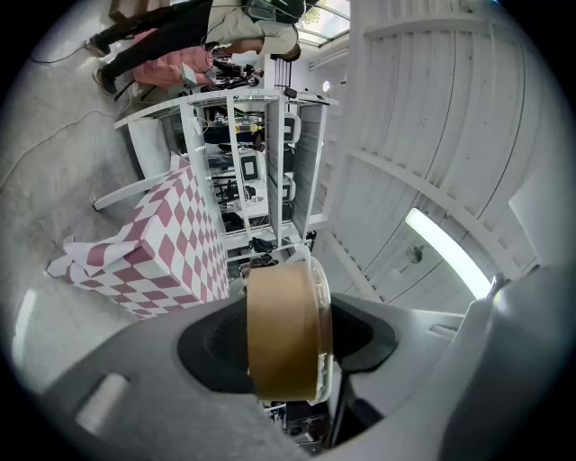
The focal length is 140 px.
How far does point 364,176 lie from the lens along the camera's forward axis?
2194mm

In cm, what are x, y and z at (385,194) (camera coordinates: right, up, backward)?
(156.7, 55.2, -188.6)

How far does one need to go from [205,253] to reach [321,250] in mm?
3872

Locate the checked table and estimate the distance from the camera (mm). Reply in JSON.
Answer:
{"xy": [171, 245], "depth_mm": 380}

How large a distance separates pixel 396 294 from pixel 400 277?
69.5 centimetres

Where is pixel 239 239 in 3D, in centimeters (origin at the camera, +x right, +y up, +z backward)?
(-94.9, -21.2, -256.3)

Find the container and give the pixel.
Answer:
(281, 318)

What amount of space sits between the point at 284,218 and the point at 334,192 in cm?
132.5

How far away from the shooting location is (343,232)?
10.277 feet

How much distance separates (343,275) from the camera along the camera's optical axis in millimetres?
3391

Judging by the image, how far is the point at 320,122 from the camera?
4.026 feet

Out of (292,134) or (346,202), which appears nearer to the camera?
(292,134)

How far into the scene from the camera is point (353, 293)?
3.087 meters

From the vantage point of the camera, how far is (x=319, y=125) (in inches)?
49.64

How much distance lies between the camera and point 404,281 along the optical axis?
5.750ft

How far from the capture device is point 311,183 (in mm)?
1758

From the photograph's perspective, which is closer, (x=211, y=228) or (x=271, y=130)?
(x=211, y=228)

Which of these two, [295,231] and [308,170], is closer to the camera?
[308,170]

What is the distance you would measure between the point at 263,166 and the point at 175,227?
1179 mm
